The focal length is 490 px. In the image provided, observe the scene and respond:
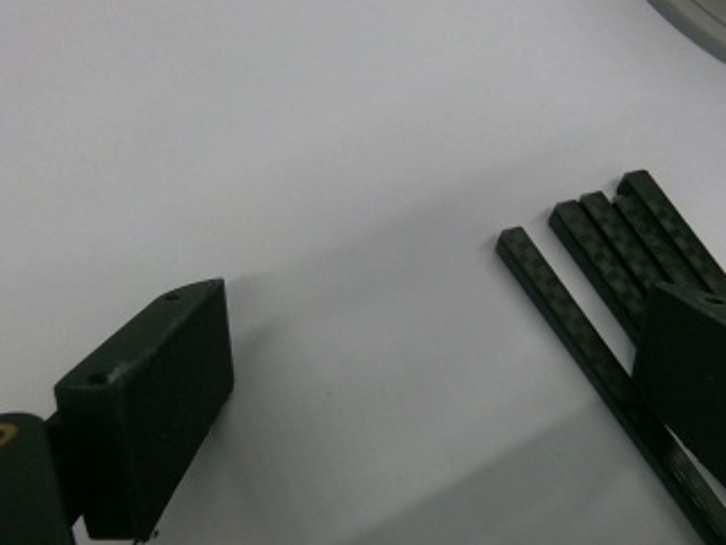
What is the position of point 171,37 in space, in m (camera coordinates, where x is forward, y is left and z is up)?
(0.138, 0.053, 0.065)

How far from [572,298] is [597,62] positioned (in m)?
0.070

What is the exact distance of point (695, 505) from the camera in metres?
0.087

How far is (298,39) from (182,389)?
102 millimetres

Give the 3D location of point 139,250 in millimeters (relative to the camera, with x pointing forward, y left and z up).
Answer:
(114, 51, 5)

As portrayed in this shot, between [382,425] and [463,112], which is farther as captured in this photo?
[463,112]

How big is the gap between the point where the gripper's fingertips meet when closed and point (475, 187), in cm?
3.0

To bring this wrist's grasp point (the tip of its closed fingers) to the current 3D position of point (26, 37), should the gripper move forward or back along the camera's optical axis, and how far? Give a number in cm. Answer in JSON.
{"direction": "forward", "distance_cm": 2.7}

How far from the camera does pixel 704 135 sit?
11.9cm

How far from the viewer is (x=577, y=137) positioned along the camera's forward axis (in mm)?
120

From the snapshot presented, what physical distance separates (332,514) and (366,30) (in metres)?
0.120

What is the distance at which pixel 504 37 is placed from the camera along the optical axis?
133 mm

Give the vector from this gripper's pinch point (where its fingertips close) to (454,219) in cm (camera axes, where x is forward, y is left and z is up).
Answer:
(0.1, -0.5, 2.0)

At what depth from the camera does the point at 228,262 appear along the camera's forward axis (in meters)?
0.112

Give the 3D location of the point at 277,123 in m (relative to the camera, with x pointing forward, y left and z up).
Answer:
(0.126, 0.021, 0.037)

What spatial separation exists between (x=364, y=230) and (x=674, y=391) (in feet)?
0.225

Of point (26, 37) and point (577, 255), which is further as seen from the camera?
point (26, 37)

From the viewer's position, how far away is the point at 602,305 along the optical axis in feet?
0.340

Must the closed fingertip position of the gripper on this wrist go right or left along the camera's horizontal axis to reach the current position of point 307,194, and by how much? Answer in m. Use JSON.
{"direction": "left", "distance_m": 0.029}

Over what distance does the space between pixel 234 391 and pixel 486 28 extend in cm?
11.5

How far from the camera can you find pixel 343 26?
13.7cm

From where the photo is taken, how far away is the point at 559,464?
9.3 cm

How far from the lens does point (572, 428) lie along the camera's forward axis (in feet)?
0.313

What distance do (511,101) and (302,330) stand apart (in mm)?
79

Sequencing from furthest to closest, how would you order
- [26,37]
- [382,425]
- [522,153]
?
1. [26,37]
2. [522,153]
3. [382,425]

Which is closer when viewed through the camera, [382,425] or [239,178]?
[382,425]

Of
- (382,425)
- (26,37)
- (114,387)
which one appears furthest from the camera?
(26,37)
